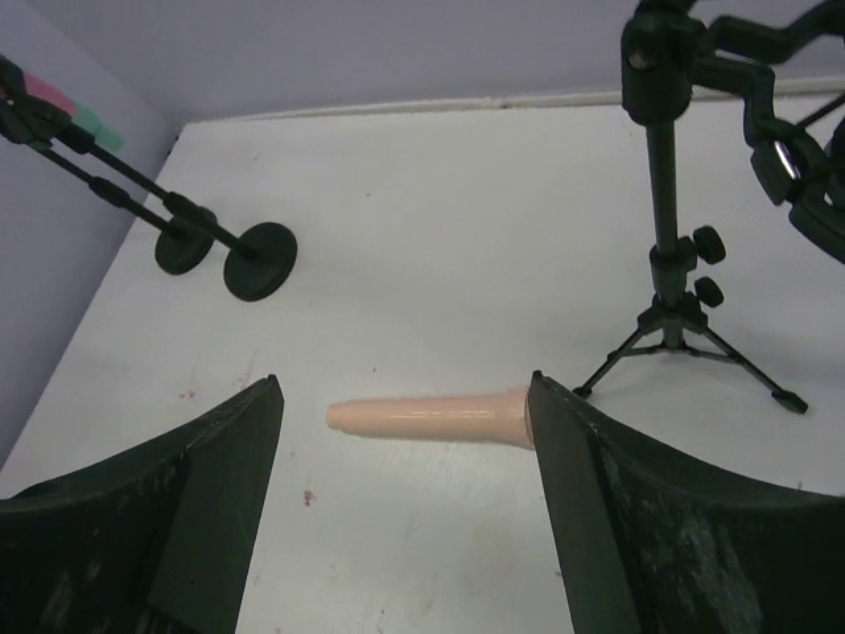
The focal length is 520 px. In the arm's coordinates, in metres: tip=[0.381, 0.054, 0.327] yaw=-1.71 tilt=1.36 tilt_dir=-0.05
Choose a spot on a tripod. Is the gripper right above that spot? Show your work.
Tripod: pixel (662, 36)
Where the gripper would land: (582, 509)
Error right in the picture ≈ 0.091 m
Error up in the picture ≈ 0.105 m
Picture right, in the arm's axes = (cos(yaw), sin(yaw)) = (cos(-1.71), sin(-1.71)) = (-0.139, -0.990)
Picture up, in the arm's axes = (-sin(yaw), cos(yaw)) = (0.990, -0.139)
Move = error right · picture right + error up · picture up = 0.091 · (-0.139, -0.990) + 0.105 · (0.990, -0.139) = (0.091, -0.105) m
Target = tip + move = (0.381, 0.054) + (0.091, -0.105) = (0.472, -0.051) m
Distance to move = √(0.091² + (-0.105)²) = 0.139 m
Lined up (within 0.02 m)? 0.139 ≥ 0.02, so no
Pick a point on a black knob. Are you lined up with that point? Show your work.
Black knob: pixel (710, 251)
Where the gripper would land: (582, 509)
Error right in the picture ≈ 0.111 m
Error up in the picture ≈ 0.108 m
Picture right, in the arm's axes = (cos(yaw), sin(yaw)) = (cos(-1.71), sin(-1.71)) = (-0.139, -0.990)
Picture up, in the arm's axes = (-sin(yaw), cos(yaw)) = (0.990, -0.139)
Move = error right · picture right + error up · picture up = 0.111 · (-0.139, -0.990) + 0.108 · (0.990, -0.139) = (0.091, -0.125) m
Target = tip + move = (0.381, 0.054) + (0.091, -0.125) = (0.472, -0.071) m
Distance to move = √(0.091² + (-0.125)²) = 0.155 m
Lined up (within 0.02 m)? 0.155 ≥ 0.02, so no
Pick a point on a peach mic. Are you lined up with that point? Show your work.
Peach mic: pixel (491, 416)
Where the gripper would land: (582, 509)
Error right in the picture ≈ -0.055 m
Error up in the picture ≈ 0.071 m
Picture right, in the arm's axes = (cos(yaw), sin(yaw)) = (cos(-1.71), sin(-1.71)) = (-0.139, -0.990)
Picture up, in the arm's axes = (-sin(yaw), cos(yaw)) = (0.990, -0.139)
Move = error right · picture right + error up · picture up = -0.055 · (-0.139, -0.990) + 0.071 · (0.990, -0.139) = (0.078, 0.045) m
Target = tip + move = (0.381, 0.054) + (0.078, 0.045) = (0.459, 0.099) m
Distance to move = √(0.078² + 0.045²) = 0.090 m
Lined up (within 0.02 m)? 0.090 ≥ 0.02, so no
